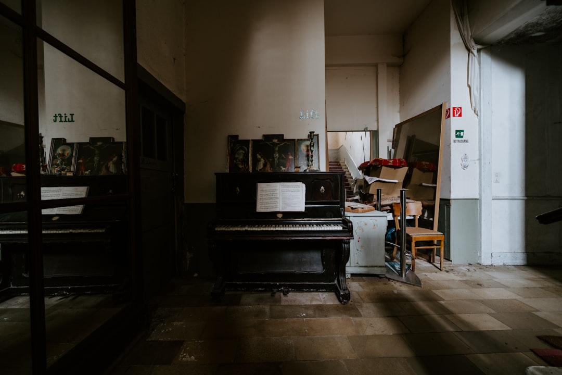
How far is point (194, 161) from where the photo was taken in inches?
124

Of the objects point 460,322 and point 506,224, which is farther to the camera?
point 506,224

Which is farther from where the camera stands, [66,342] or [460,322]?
[460,322]

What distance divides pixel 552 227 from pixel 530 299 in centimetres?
195

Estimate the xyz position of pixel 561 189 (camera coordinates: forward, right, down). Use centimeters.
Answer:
(342, 453, 3)

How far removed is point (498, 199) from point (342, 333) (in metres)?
3.62

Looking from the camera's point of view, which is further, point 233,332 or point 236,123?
point 236,123

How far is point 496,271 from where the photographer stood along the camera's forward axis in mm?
3268

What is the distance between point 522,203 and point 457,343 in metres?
3.22

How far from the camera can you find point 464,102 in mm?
3549

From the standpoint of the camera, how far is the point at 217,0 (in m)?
3.11

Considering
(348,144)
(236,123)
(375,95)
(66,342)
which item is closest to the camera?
(66,342)

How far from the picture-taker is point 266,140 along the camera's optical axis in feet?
10.0

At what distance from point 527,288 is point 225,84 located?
488 centimetres

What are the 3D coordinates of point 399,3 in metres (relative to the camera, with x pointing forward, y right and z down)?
(4.06, 2.27, -3.52)

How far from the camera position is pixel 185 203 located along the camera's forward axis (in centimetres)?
315

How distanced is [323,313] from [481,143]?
3751mm

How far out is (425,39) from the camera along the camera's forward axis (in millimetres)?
4176

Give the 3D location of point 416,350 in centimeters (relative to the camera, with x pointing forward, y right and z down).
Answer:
(170, 108, 130)

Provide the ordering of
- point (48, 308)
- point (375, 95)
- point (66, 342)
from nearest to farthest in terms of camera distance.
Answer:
point (66, 342)
point (48, 308)
point (375, 95)

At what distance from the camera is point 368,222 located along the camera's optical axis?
9.68 feet

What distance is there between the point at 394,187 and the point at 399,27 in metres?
3.66

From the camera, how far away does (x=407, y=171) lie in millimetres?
4309
